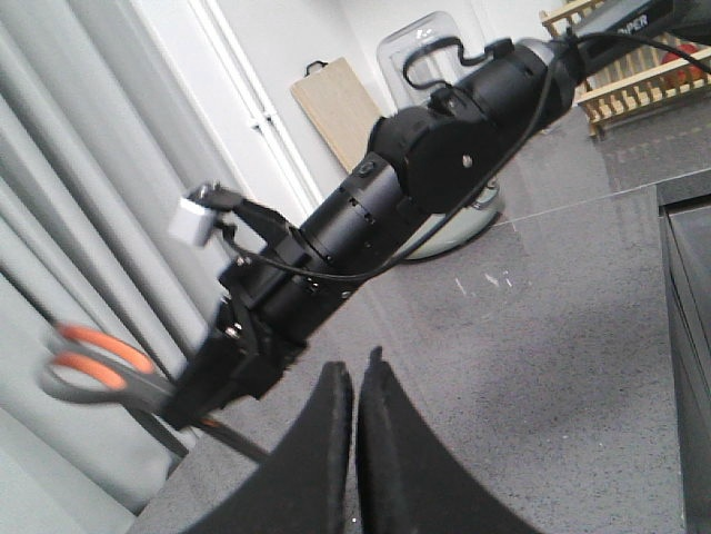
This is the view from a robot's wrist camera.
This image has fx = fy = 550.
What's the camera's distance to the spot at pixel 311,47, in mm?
1284 mm from the camera.
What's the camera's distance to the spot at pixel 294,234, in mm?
322 mm from the camera.
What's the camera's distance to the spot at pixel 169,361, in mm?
807 mm from the camera.
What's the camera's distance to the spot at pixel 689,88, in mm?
1067 mm from the camera.
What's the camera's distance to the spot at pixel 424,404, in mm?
636 mm from the camera.
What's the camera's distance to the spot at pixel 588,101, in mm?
1130 mm from the camera.
